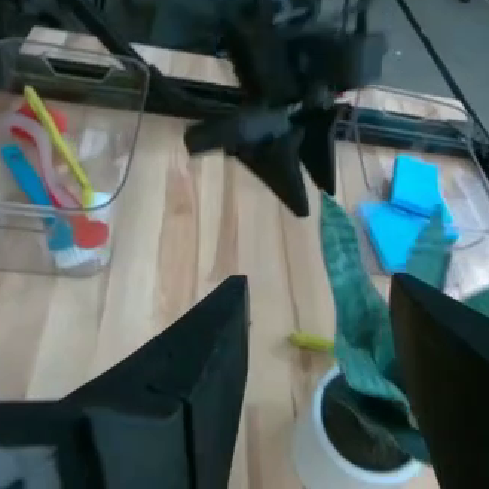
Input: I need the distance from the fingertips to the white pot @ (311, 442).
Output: 0.288 metres.
